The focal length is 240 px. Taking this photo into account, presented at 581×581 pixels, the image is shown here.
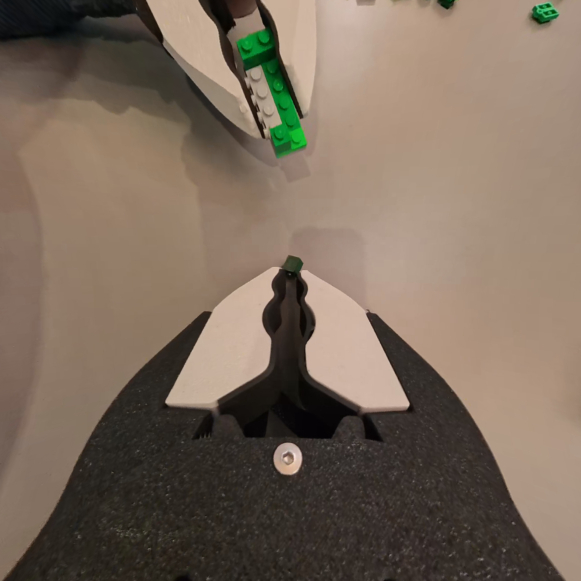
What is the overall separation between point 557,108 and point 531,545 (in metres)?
0.295

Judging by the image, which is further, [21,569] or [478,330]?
[478,330]

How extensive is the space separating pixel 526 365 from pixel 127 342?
231 mm

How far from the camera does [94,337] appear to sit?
13.6 cm

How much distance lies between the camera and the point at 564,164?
0.180 metres

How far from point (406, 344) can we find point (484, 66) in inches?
10.35

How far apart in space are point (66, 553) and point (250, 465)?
3.0cm

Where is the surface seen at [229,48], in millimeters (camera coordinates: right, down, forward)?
(-29, -114, 115)

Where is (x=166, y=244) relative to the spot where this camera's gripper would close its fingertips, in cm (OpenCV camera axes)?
(-7.7, -1.8, 0.8)

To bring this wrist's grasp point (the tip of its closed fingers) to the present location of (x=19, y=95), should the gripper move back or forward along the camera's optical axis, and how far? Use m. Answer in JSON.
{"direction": "forward", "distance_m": 0.028}

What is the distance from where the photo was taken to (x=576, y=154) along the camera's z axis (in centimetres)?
18.3

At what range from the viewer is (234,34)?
19.5cm

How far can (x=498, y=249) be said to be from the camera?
0.530 ft

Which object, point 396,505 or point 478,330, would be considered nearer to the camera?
point 396,505

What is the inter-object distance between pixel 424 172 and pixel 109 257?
0.215 meters

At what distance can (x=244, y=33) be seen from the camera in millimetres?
196

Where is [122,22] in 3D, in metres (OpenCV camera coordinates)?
(-0.132, -0.211, 0.191)

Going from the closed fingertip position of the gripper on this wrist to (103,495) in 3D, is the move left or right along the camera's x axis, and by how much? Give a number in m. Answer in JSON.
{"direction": "left", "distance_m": 0.036}

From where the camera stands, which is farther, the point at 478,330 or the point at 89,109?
the point at 89,109

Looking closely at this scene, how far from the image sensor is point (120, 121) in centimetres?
17.0

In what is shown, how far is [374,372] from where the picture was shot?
0.235ft

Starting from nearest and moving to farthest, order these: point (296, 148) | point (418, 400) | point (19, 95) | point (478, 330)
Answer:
point (418, 400) < point (296, 148) < point (478, 330) < point (19, 95)

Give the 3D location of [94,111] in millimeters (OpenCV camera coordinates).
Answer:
(-138, -126, 171)

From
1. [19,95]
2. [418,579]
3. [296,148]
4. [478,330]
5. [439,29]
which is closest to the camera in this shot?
[418,579]

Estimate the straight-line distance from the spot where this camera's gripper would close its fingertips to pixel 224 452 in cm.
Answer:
10.4

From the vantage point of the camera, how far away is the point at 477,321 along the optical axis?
0.489 ft

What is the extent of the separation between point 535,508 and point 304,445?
0.166m
